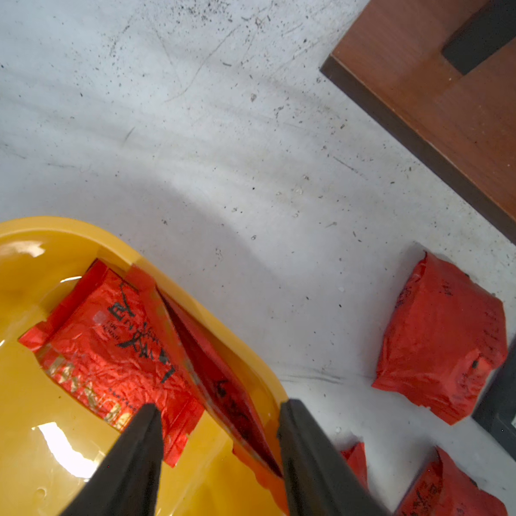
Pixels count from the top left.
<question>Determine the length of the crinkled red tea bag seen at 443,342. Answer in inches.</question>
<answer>Roughly 3.3 inches.</answer>
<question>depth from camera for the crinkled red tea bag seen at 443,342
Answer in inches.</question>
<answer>Roughly 6.8 inches.</answer>
